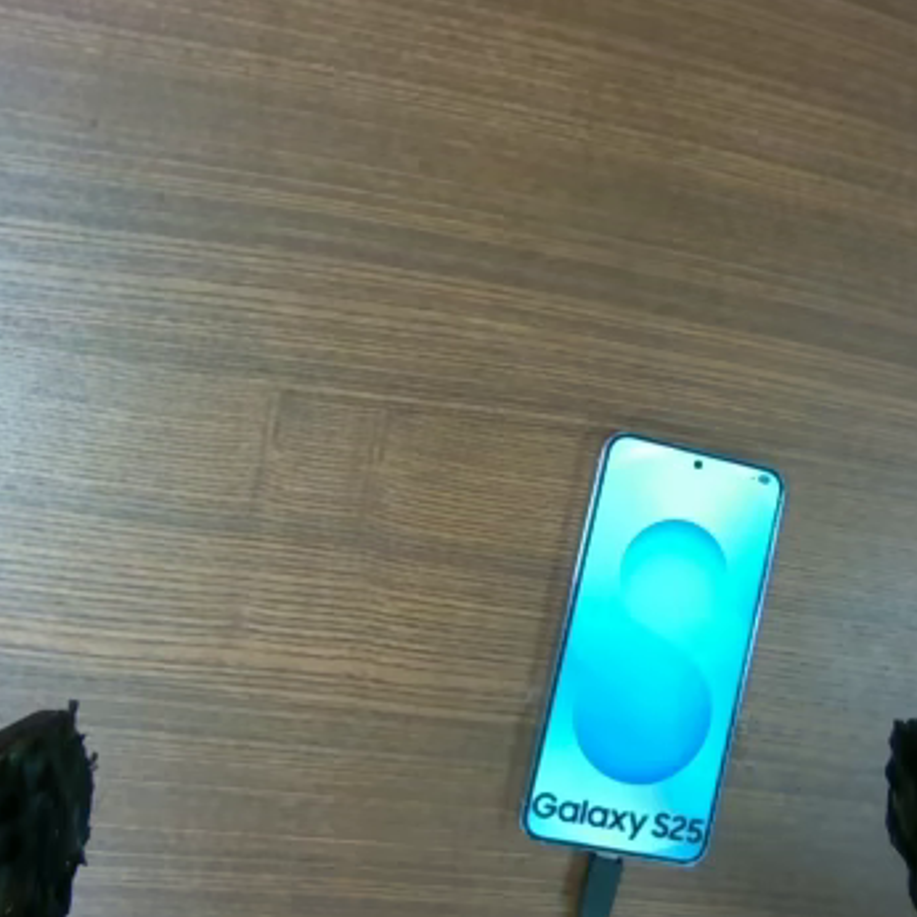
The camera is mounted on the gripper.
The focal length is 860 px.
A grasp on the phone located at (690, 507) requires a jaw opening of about 6.8 cm.
